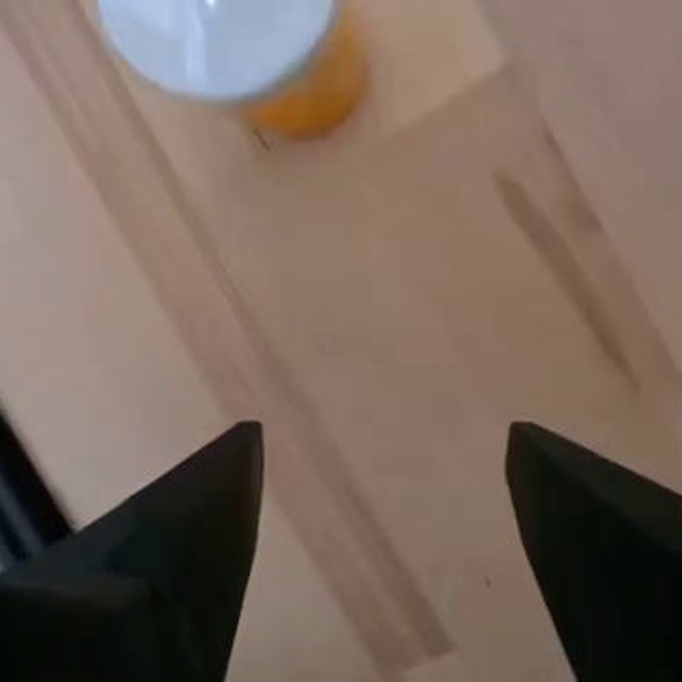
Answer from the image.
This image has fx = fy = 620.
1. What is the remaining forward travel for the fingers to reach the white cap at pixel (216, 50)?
Roughly 0.7 in ahead of the tips.
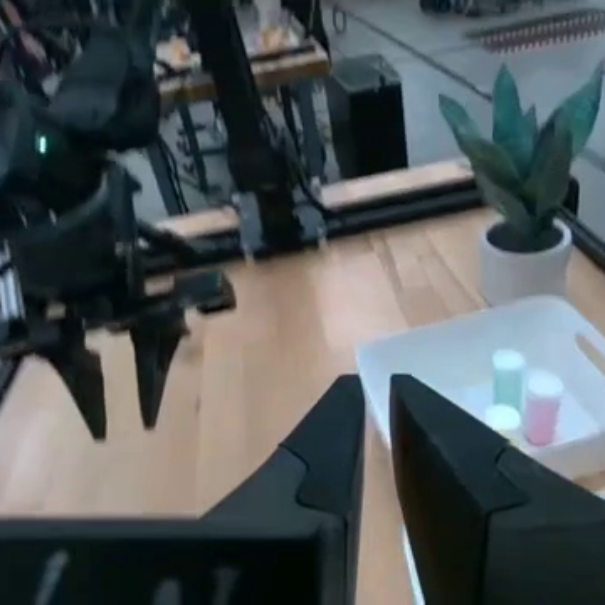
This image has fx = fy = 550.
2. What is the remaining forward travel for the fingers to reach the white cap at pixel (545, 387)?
Roughly 10.9 in ahead of the tips.
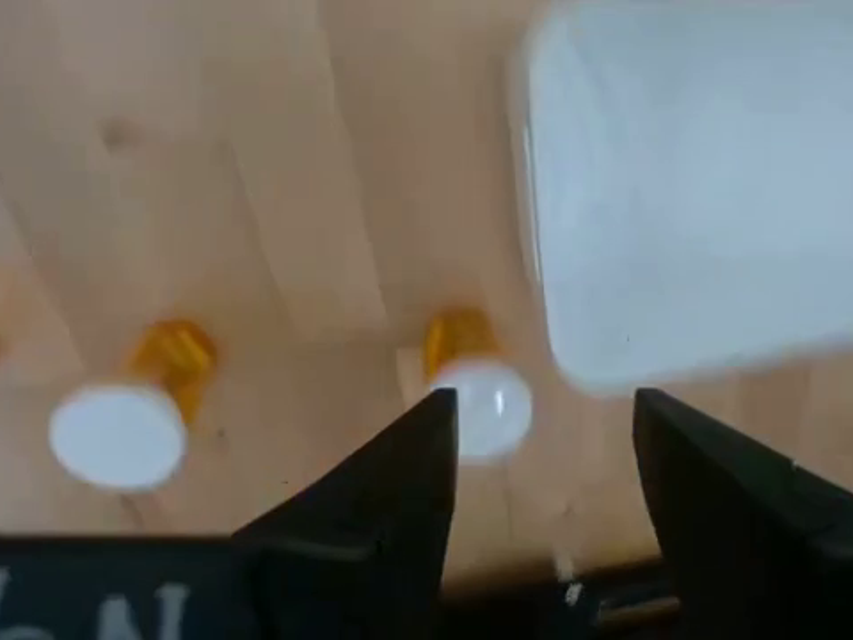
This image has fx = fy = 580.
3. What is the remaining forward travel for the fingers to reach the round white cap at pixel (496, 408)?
Roughly 4.2 in ahead of the tips.
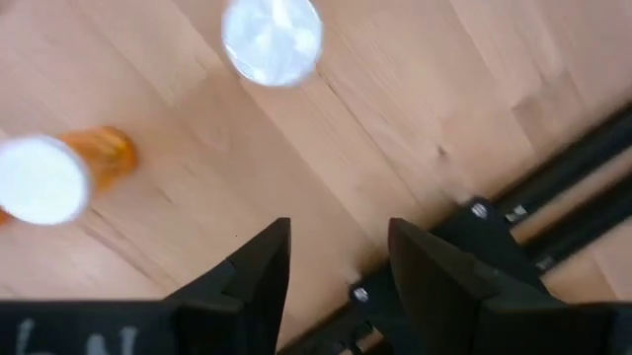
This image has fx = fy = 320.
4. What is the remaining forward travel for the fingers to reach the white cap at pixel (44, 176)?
Roughly 1.8 in ahead of the tips.
